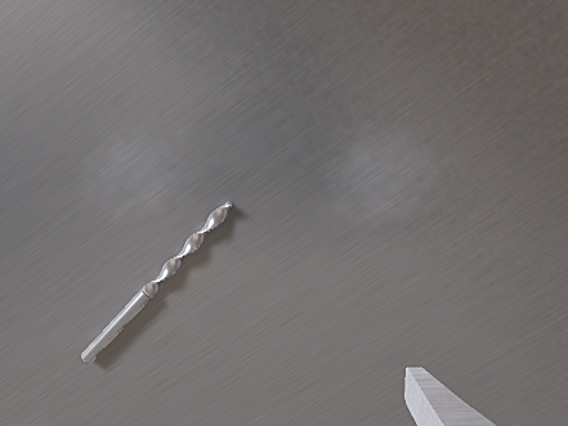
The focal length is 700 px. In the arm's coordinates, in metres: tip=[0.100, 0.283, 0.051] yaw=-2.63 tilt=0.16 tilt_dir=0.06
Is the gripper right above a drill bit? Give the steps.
Drill bit: at (152, 287)
Where the gripper would land: (200, 267)
Gap right in the image: about -0.012 m
Gap up in the image: about -0.006 m
Image right, in the arm's axes = (cos(yaw), sin(yaw)) = (cos(-2.63), sin(-2.63)) = (-0.872, -0.490)
Image up, in the arm's axes = (-sin(yaw), cos(yaw)) = (0.490, -0.872)
Move = gap right * image right + gap up * image up = -0.012 * (-0.872, -0.490) + (-0.006) * (0.490, -0.872) = (0.008, 0.011) m
New position = tip + move = (0.100, 0.283) + (0.008, 0.011) = (0.108, 0.294) m
Length of the move = sqrt(0.008^2 + 0.011^2) = 0.014 m
Lined up (within 0.02 m)? 0.014 < 0.02, so yes
